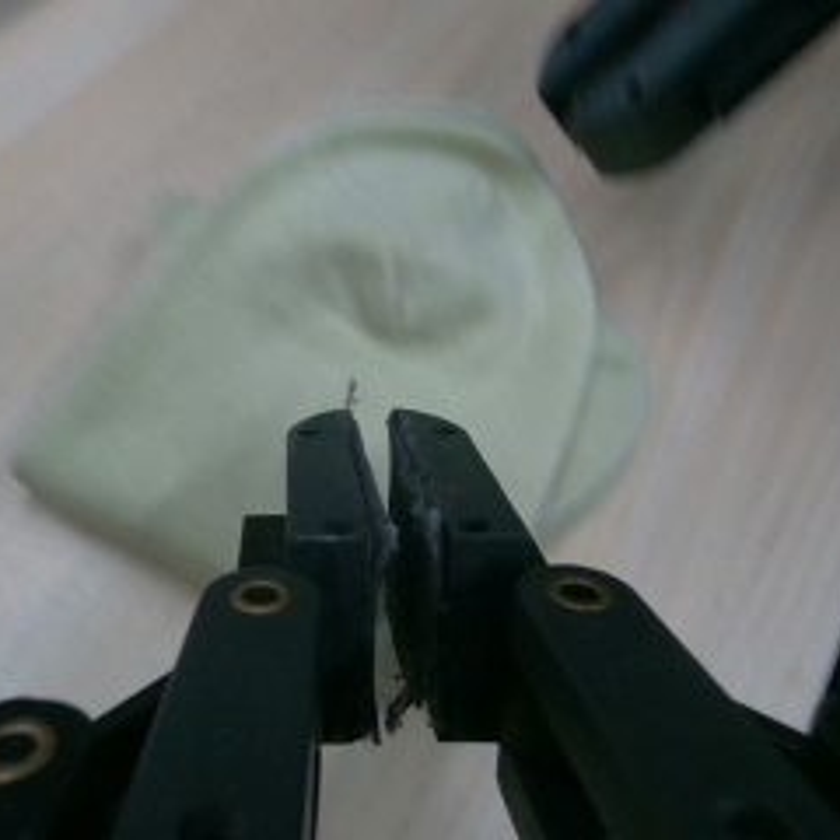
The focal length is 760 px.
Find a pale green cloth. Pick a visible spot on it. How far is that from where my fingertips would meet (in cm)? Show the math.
Where the fingertips would meet: at (376, 470), depth ≈ 11.4 cm
Pale green cloth: at (376, 267), depth ≈ 13.0 cm
Ahead = object depth - fingertip depth = 13.0 - 11.4 = 1.6 cm
Right of the fingertips ≈ 0.1 cm
Down from the fingertips ≈ -3.4 cm
Distance = √(ahead² + right² + down²) = √(1.6² + 0.1² + (-3.4)²) = 3.8 cm
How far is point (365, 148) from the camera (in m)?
0.141
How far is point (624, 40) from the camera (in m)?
0.130
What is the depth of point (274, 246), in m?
0.131
